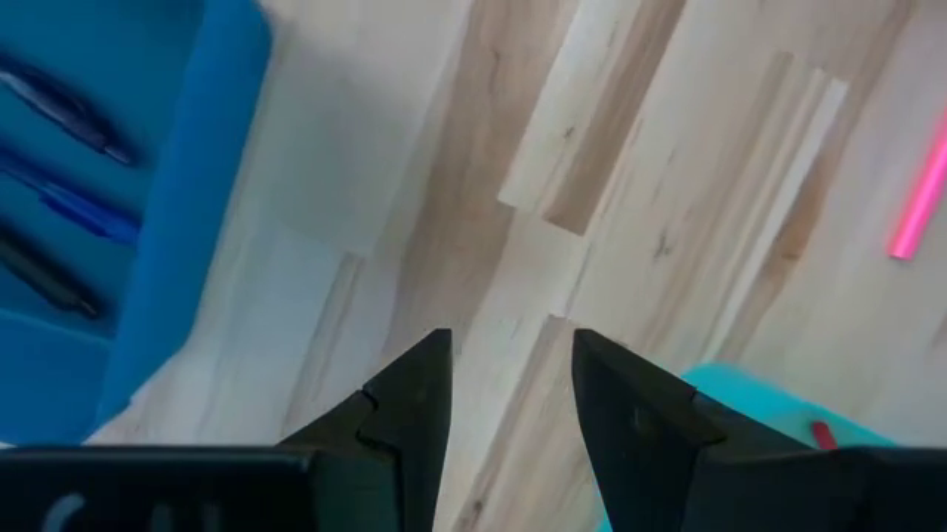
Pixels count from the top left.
Input: In the camera's view, which way, left or right, should the black pen at 27,265 be pushed to move it toward the gripper?
[A] right [B] left
Output: A
Input: If the black pen at 27,265 were knocked directly away from the pink pencil at 922,209, would it slide toward the left or right edge of the picture?
[A] left [B] right
Output: A
Input: Suppose a hand presses on the camera-view left side of the pink pencil at 922,209 and shoves it sideways; will the pink pencil at 922,209 go toward the gripper or away from the gripper?
[A] away from the gripper [B] toward the gripper
Output: A
Input: Would the blue bin at 163,59 appear on the left or right if this photo were shown mirrored?
[A] left [B] right
Output: B
